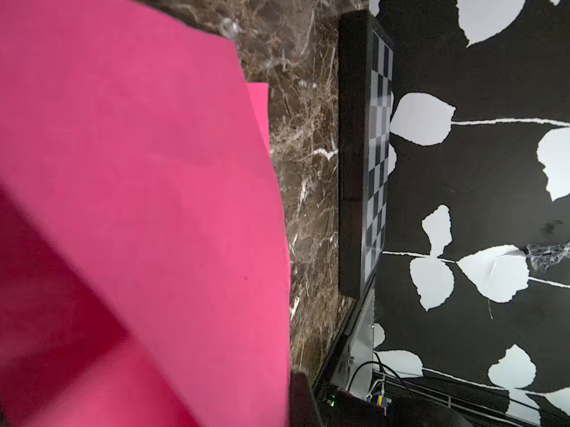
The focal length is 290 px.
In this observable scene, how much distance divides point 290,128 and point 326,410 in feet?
0.878

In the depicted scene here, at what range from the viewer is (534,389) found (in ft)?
1.685

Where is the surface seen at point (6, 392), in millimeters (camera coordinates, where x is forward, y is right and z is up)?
(76, -75, -46)

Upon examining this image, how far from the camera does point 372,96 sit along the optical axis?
29.8cm

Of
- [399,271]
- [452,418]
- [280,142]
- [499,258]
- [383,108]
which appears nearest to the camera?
[280,142]

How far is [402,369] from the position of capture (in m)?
0.633

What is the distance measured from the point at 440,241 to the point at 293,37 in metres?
0.440

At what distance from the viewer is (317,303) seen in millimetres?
295

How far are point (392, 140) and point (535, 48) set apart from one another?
0.667 ft

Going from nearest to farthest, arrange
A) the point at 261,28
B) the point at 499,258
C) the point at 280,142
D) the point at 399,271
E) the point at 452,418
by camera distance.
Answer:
the point at 261,28 < the point at 280,142 < the point at 452,418 < the point at 499,258 < the point at 399,271

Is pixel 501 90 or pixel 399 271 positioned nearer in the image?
pixel 501 90

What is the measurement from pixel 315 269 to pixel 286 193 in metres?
0.097

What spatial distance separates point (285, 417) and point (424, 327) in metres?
0.602

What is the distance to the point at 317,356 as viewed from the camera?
1.013 feet

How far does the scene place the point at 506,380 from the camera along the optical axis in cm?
53.3

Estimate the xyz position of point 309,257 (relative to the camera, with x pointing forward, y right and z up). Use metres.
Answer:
(0.268, 0.023, -0.039)

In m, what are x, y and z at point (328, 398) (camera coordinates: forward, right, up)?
(0.308, 0.047, -0.189)

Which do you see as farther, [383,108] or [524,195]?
[524,195]

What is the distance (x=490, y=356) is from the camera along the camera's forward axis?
0.532 meters

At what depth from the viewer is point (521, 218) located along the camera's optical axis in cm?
44.7

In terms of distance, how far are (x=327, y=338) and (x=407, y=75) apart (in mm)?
390

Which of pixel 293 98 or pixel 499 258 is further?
pixel 499 258

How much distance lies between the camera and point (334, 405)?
299 mm
